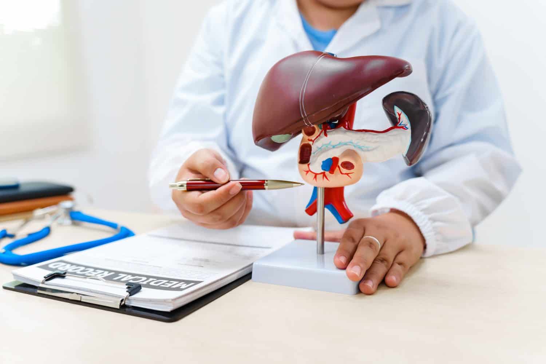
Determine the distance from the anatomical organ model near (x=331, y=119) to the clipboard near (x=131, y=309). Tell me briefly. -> approx 10.0 in
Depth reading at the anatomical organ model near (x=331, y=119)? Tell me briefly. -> Its depth is about 27.0 in.
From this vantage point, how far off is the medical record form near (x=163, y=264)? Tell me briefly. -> Somewhere near 28.8 in.
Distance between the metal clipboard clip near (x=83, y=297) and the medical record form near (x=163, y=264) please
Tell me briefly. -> Close to 3.8 in.
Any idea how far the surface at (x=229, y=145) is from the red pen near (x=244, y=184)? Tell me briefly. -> It's about 12.6 in.
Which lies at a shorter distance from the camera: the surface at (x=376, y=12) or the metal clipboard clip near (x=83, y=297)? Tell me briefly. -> The metal clipboard clip near (x=83, y=297), by the look of it.
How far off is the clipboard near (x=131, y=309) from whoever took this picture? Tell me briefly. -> 25.2 in or so.
